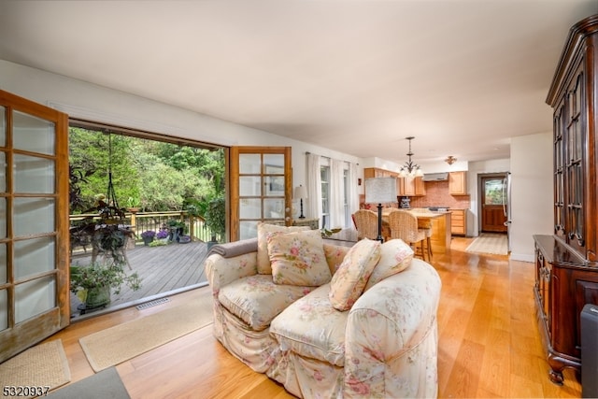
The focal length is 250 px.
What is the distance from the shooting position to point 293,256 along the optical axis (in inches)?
80.5

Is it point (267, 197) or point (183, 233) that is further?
point (183, 233)

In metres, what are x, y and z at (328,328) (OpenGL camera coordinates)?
(0.16, -0.71, -1.34)

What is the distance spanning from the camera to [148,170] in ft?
23.0

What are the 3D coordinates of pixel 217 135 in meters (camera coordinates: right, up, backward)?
(-1.16, 0.90, -3.48)

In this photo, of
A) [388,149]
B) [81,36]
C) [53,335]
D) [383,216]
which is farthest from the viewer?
[388,149]

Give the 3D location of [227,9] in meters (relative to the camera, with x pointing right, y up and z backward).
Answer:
(-0.42, 1.12, -1.45)

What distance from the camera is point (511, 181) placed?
4.49 metres

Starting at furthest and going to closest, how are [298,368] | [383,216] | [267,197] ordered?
1. [383,216]
2. [267,197]
3. [298,368]

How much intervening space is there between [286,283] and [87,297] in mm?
2209

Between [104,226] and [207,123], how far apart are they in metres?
1.85

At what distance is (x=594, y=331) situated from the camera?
1.26m

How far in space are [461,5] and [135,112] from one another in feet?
9.86

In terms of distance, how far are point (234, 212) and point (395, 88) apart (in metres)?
2.57

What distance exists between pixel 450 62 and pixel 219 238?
197 inches

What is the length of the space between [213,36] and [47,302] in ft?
8.61

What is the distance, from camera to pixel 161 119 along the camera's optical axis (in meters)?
2.89

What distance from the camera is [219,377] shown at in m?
1.64

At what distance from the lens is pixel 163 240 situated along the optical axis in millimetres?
6414

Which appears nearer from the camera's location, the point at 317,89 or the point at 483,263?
the point at 317,89

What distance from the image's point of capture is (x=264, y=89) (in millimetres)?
2557

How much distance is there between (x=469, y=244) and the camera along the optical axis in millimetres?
6102

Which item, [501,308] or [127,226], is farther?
[127,226]
